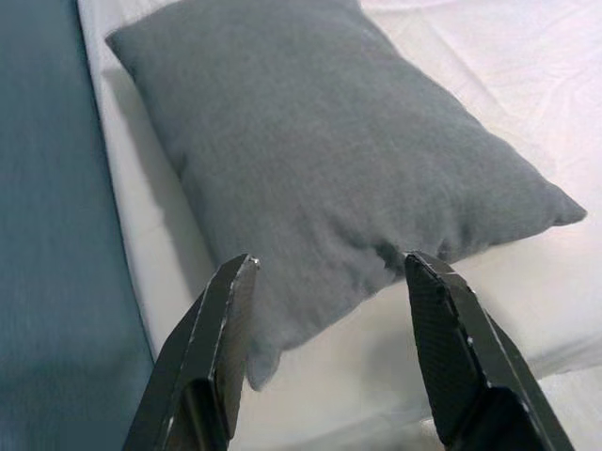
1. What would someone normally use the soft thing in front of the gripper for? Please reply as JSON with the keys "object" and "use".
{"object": "pillow", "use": "resting or supporting the head or back"}
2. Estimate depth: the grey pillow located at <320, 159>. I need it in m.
0.243
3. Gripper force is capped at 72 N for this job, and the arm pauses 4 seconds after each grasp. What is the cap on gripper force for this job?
The gripper force is capped at 72 N.
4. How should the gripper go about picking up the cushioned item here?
Pinch a corner or edge of the fabric firmly and lift slowly so it doesn't slip out.
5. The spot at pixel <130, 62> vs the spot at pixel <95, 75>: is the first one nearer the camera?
yes
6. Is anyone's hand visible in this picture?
No, none is visible.
